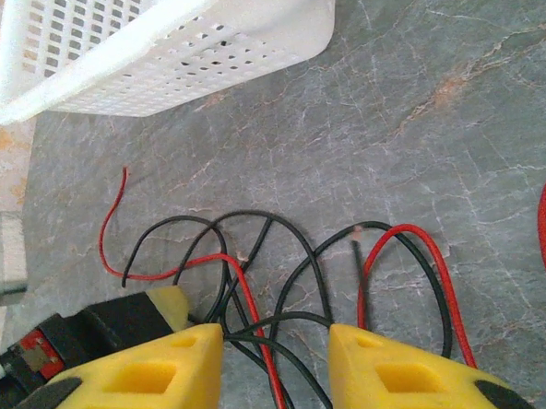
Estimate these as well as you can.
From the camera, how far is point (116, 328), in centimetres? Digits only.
18.1

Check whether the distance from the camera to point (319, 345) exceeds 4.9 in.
Yes

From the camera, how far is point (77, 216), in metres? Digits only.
0.383

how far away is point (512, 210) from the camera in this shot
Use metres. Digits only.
0.143

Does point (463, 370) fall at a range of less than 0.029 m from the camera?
No

